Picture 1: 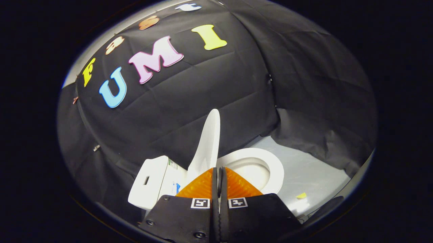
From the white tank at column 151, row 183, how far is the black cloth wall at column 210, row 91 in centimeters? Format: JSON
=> {"value_cm": 75.5}
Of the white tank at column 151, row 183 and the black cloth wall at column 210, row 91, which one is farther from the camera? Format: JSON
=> {"value": "black cloth wall"}
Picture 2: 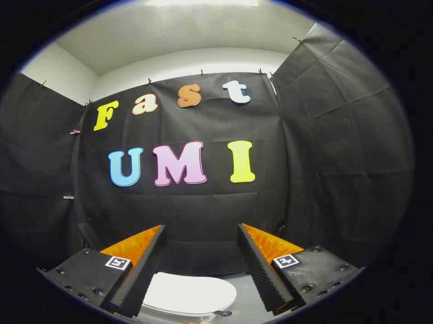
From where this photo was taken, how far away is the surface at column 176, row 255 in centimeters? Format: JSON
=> {"value_cm": 86.6}
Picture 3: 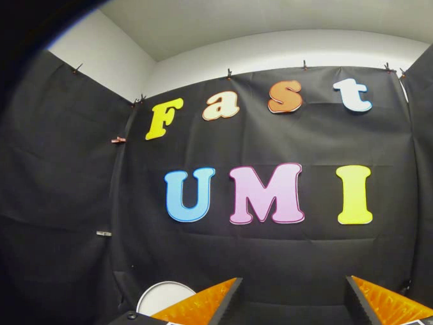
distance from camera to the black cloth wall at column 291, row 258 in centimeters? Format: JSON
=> {"value_cm": 78.9}
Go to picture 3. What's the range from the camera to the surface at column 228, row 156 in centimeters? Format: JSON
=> {"value_cm": 111.8}
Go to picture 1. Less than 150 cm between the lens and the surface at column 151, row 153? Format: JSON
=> {"value": true}
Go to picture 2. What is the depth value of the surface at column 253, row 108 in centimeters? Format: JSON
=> {"value_cm": 102.8}
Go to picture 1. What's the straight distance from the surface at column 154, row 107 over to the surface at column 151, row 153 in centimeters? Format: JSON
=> {"value_cm": 55.2}
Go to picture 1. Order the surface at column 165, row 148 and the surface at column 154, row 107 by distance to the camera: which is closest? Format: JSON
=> {"value": "surface at column 154, row 107"}
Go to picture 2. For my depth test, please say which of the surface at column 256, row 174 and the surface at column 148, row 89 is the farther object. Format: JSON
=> {"value": "surface at column 148, row 89"}
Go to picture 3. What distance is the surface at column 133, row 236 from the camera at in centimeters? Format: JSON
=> {"value_cm": 127.6}
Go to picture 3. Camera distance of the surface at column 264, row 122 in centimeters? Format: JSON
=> {"value_cm": 110.4}
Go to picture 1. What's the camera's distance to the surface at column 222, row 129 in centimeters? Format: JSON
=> {"value_cm": 93.3}
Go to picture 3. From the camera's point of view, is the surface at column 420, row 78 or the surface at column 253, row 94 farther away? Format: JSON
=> {"value": "surface at column 253, row 94"}
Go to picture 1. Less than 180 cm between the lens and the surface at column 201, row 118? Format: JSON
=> {"value": true}
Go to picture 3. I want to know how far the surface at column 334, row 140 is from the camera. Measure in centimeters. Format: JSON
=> {"value_cm": 88.5}
